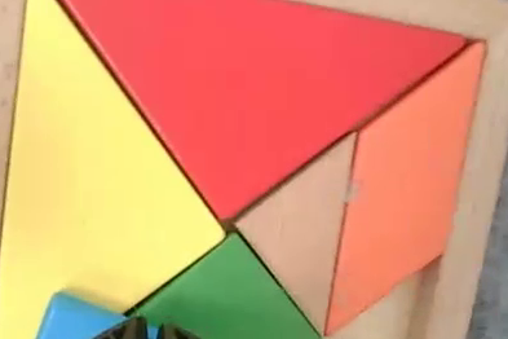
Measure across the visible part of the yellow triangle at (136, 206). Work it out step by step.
Physical size ≈ 4.7 cm
Edge pixels: (7, 192), (214, 215)
Apparent size = √((214 − 7)² + (215 − 192)²) = 208 px
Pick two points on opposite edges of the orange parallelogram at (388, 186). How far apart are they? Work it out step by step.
Physical size ≈ 2.7 cm
Edge pixels: (351, 179), (457, 199)
Apparent size = √((457 − 351)² + (199 − 179)²) = 108 px
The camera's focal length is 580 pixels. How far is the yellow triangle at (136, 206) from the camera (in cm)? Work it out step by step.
Depth = focal length × physical size / apparent size = 580 × 4.7 / 208 = 13.1 cm
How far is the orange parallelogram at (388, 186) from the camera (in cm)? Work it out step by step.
Depth = focal length × physical size / apparent size = 580 × 2.7 / 108 = 14.5 cm
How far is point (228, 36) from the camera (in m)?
0.132
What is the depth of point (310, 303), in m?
0.140
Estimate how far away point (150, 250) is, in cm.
13.6
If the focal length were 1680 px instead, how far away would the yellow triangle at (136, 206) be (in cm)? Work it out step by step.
Depth = focal length × physical size / apparent size = 1680 × 4.7 / 208 = 38.0 cm
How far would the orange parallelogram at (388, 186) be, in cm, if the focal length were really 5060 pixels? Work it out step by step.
Depth = focal length × physical size / apparent size = 5060 × 2.7 / 108 = 126.5 cm
